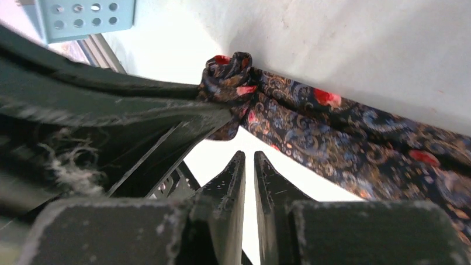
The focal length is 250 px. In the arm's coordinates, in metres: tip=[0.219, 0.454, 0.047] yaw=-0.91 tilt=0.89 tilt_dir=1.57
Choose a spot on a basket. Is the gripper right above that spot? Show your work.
Basket: pixel (83, 10)
Going straight down, the gripper lands at: (277, 140)
Error right in the image ≈ -0.186 m
Error up in the image ≈ 0.085 m
Image right, in the arm's axes = (cos(yaw), sin(yaw)) = (cos(-0.91), sin(-0.91)) = (0.614, -0.790)
Image up, in the arm's axes = (-sin(yaw), cos(yaw)) = (0.790, 0.614)
Move = error right * image right + error up * image up = -0.186 * (0.614, -0.790) + 0.085 * (0.790, 0.614) = (-0.047, 0.199) m
New position = tip + move = (0.219, 0.454) + (-0.047, 0.199) = (0.172, 0.653) m
Distance to move = sqrt((-0.047)^2 + 0.199^2) = 0.204 m
Lined up (within 0.02 m)? 0.204 >= 0.02, so no
